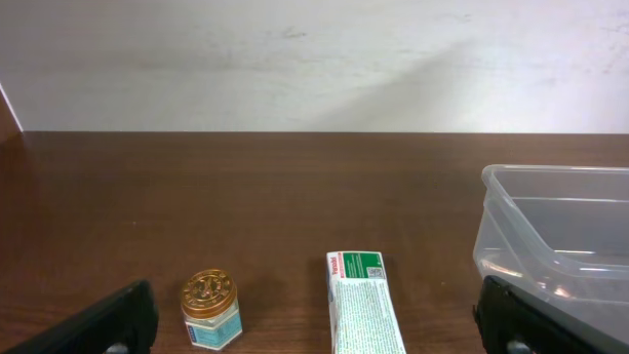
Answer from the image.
Pixel (277,166) is how far from the camera?
Answer: 51.6 cm.
Pixel (177,254) is how far from the camera?
Answer: 35.1 cm.
Pixel (442,28) is how far from the camera?
Answer: 53.8 cm.
Pixel (292,263) is how far from the camera?
Answer: 33.9 cm.
Pixel (470,69) is how far from the camera?
Answer: 57.0 cm.
Pixel (105,283) is how far from the camera?
Answer: 31.8 cm.
How far is pixel (470,69) located from pixel (177,254)?
Answer: Looks like 54.0 cm.
